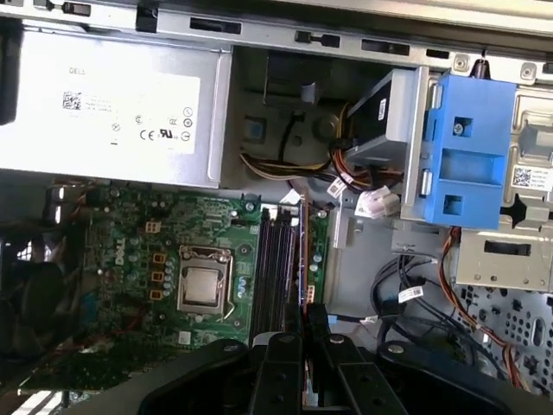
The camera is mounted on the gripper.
Input: xyz of the processor socket relative to the camera, in centimetres, axes x right, y down, z forward.
Output: (-7.0, 5.4, 33.6)
